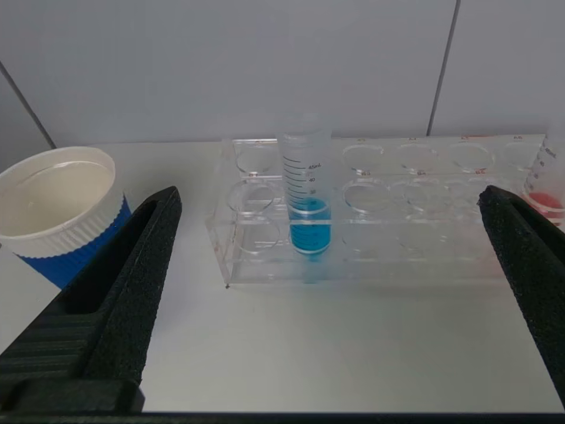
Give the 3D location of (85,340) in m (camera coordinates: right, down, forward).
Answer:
(-0.035, 0.023, 0.070)

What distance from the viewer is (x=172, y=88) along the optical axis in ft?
1.22

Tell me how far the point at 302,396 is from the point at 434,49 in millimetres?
303

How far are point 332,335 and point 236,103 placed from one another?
0.24m

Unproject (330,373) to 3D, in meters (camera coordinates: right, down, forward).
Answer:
(0.031, 0.103, 0.242)

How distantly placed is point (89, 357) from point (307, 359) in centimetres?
20.1

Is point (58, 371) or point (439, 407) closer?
point (58, 371)

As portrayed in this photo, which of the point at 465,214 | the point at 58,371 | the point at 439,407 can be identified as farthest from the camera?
the point at 465,214

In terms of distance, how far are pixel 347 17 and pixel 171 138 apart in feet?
0.73

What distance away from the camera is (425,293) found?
27.5cm

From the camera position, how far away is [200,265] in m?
0.31

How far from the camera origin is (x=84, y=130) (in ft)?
1.37

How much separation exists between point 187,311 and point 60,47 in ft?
0.87

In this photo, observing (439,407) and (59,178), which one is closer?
(439,407)

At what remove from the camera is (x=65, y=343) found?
0.07m

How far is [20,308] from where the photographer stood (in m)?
0.30

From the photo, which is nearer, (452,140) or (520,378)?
(520,378)

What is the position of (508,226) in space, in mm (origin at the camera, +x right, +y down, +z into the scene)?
(62, 4, 101)

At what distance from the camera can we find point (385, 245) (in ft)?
1.00

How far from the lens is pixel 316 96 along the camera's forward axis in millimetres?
371

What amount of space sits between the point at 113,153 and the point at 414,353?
355 millimetres

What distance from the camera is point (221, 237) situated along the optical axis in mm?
311

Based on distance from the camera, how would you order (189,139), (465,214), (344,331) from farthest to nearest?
1. (189,139)
2. (465,214)
3. (344,331)
